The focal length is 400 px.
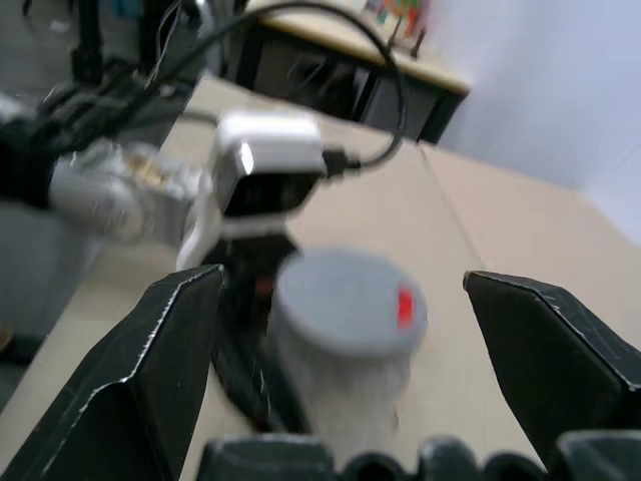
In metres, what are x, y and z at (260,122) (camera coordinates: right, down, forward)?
(-0.023, -0.048, 0.161)

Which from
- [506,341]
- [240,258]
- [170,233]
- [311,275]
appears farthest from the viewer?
[170,233]

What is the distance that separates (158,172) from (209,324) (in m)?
0.18

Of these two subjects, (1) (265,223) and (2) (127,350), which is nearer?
(2) (127,350)

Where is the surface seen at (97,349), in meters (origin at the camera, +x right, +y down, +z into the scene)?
(-0.035, 0.018, 0.063)

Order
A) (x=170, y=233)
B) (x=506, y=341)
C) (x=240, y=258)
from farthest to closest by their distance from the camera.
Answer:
(x=170, y=233)
(x=240, y=258)
(x=506, y=341)

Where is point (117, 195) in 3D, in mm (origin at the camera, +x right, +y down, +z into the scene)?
(-119, -26, 236)

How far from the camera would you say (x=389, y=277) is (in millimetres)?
131

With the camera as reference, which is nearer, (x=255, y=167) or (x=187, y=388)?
(x=187, y=388)

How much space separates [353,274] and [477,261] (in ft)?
1.24

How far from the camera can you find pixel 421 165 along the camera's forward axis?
0.64 meters

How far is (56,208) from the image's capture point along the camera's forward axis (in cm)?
24.4

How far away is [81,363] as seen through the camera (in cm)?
6.1

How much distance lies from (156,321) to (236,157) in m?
0.10

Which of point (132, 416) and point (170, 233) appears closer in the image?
point (132, 416)

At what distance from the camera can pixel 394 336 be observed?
0.11 m

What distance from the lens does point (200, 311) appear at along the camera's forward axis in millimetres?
84

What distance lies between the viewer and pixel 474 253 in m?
0.47

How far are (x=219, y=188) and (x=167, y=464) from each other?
12.2 cm

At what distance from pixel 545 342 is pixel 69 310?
0.28m

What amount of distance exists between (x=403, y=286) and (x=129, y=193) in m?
0.18

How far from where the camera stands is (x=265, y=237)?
0.20m

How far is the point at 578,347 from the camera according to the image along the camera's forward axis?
6.4 cm
